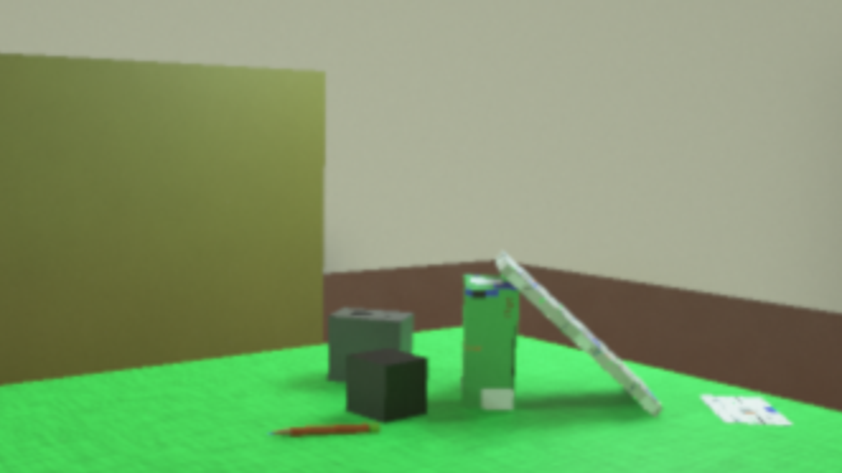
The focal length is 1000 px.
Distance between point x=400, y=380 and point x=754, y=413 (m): 0.31m
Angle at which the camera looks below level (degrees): 6°
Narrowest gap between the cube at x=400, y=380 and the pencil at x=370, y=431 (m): 0.02m
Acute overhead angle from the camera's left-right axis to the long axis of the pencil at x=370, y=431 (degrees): 17°
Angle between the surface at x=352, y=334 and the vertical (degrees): 0°
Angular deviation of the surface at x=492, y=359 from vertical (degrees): 0°
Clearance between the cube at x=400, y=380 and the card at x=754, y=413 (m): 0.25m
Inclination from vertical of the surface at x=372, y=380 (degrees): 0°
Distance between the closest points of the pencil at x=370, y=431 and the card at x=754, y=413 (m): 0.29m
